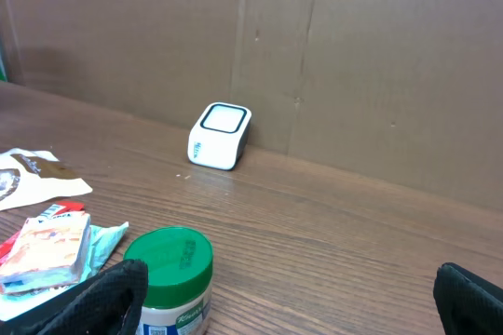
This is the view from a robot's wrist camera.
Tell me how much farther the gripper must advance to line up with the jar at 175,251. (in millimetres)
115 millimetres from the fingertips.

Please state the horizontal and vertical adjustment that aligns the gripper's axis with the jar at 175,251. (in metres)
To line the gripper up with the jar at 175,251 in its own frame, it should move 0.092 metres to the left and 0.089 metres down.

